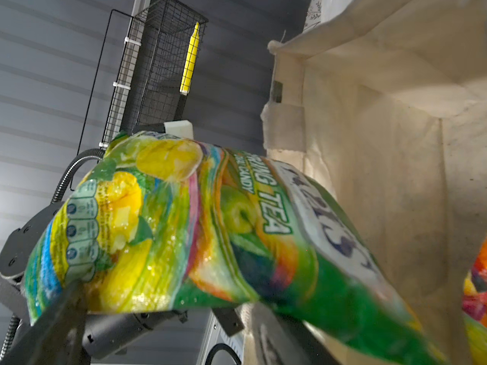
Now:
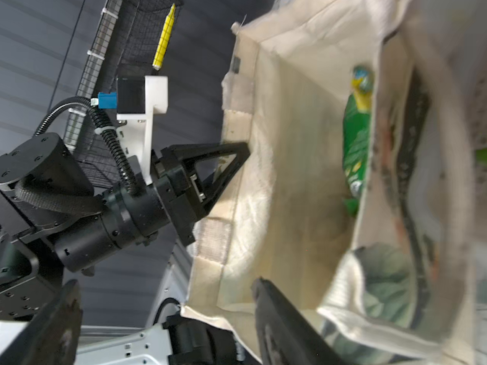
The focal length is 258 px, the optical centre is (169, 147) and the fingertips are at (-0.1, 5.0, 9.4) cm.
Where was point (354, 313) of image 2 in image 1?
out of view
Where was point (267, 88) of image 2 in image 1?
[321, 115]
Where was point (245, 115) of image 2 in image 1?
[294, 153]
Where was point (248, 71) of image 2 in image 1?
[293, 99]
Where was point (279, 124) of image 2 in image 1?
[340, 155]
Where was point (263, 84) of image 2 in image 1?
[314, 111]
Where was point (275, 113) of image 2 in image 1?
[334, 144]
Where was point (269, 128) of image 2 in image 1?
[328, 163]
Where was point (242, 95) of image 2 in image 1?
[288, 129]
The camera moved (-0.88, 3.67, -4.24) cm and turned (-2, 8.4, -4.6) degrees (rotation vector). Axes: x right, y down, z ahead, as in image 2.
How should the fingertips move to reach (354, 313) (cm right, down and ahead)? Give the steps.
Match in image 1: out of view, so can't triangulate
Depth ≈ 14.0 cm
Right of the camera ≈ 10.1 cm
Down from the camera ≈ 8.5 cm
Offset = (right, down, depth) − fingertips = (10.1, 8.5, 14.0) − (-0.1, 5.0, 9.4) = (10.2, 3.5, 4.6) cm
Between the fingers? no
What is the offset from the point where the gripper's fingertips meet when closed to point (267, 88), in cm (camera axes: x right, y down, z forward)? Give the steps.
Match in image 1: (321, 115)
Lens distortion: small
Without the rotation = (321, 115) rotated by (2, -8.4, 4.6) degrees = (277, 118)
Parallax in y = 118 − 88 = 30 px
Pixels from centre = 118 − 147 = -29 px
Depth = (focal length × move down − pixels from centre × move ahead) / parallax = (258 × 3.67 − (-29) × (-4.24)) / 30 = (946.86 − 122.96) / 30 = 823.9 / 30 = 27.5 cm
Right of the camera ≈ 10.5 cm
Down from the camera ≈ -5.9 cm
Offset = (right, down, depth) − fingertips = (10.5, -5.9, 27.5) − (-0.1, 5.0, 9.4) = (10.6, -10.9, 18.1) cm
Between the fingers? no
